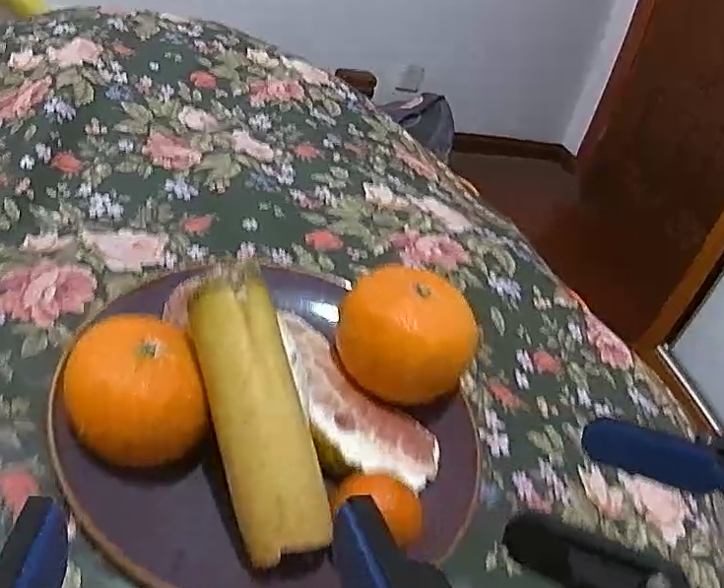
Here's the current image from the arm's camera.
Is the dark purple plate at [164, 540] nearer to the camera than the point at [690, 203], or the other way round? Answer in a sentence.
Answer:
Looking at the point at [690, 203] and the dark purple plate at [164, 540], the camera sits closer to the dark purple plate at [164, 540].
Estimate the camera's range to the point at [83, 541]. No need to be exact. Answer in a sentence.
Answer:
From the lens, the point at [83, 541] is about 199 mm away.
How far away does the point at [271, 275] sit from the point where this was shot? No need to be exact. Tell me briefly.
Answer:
The depth at the point at [271, 275] is 321 mm.
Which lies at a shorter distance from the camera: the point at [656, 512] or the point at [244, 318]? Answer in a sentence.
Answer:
The nearer to the camera, of the point at [656, 512] and the point at [244, 318], is the point at [244, 318].
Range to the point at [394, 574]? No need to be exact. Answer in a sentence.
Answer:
Seen from the camera, the point at [394, 574] lies at a depth of 90 mm.
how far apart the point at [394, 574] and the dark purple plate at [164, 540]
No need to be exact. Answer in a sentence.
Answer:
From the point at [394, 574] to the dark purple plate at [164, 540] it is 149 mm.
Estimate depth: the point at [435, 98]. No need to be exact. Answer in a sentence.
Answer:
The z-distance from the camera to the point at [435, 98] is 1673 mm.
